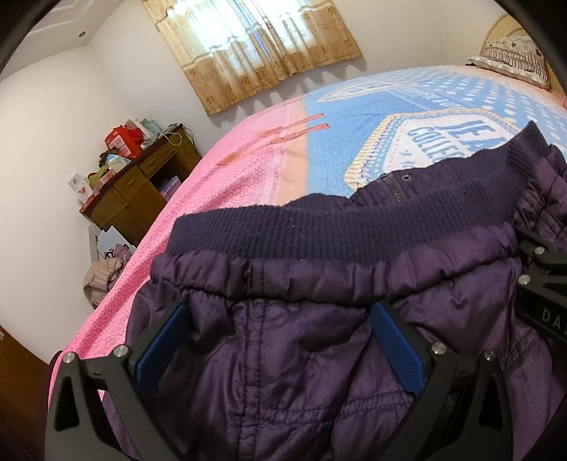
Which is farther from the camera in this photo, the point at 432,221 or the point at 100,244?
the point at 100,244

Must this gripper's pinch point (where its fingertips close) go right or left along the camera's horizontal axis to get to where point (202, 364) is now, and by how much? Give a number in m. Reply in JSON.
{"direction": "left", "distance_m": 0.041}

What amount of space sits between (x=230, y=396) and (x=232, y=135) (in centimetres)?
77.3

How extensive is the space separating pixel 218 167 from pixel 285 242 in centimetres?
38.2

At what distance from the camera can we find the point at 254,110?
5.356 ft

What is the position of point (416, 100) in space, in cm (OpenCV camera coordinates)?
(28.5, -29.4, 30.7)

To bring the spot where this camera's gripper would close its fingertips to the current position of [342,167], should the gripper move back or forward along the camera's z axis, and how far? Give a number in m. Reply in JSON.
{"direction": "forward", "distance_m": 0.106}

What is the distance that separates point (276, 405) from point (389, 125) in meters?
0.358

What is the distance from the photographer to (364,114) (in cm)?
33.5

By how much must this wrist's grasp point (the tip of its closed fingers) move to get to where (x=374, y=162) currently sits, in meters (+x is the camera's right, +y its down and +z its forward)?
(0.110, -0.126, 0.085)

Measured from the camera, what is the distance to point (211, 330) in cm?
10.5

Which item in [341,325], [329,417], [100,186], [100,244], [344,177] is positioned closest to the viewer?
[329,417]

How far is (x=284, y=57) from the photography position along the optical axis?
4.030 ft

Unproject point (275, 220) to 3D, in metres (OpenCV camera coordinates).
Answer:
(-0.001, -0.014, 0.130)

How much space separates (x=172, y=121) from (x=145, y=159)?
2.216 ft

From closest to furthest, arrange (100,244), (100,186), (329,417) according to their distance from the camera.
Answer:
(329,417), (100,186), (100,244)

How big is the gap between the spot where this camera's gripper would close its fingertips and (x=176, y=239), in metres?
0.078

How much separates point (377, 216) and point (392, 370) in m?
0.088

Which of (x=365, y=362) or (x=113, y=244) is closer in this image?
(x=365, y=362)

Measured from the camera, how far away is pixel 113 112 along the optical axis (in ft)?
4.671

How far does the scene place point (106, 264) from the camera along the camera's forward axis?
1142mm

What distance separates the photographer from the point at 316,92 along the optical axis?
77.1 cm

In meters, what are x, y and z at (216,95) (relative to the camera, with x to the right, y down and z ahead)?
(-0.520, -1.258, 1.498)

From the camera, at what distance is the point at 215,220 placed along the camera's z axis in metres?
0.136

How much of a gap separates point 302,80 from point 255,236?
1.847 meters

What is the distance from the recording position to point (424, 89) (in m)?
0.344
